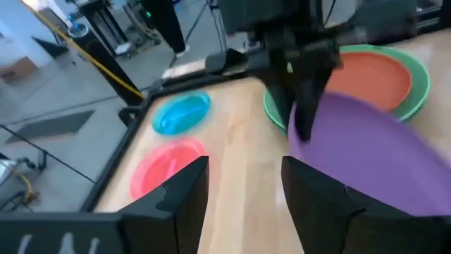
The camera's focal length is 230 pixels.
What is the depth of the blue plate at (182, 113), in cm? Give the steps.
Actual size ≈ 15.2 cm
Opposite edges: (153, 128), (210, 99)
Size in the image = √((210 − 153)² + (128 − 99)²) = 64 px
Distance from the camera = focal length × actual size / size in the image = 230 × 15.2 / 64 = 54.6 cm
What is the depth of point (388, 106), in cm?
33.2
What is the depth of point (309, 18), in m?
0.183
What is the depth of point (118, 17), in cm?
425.7
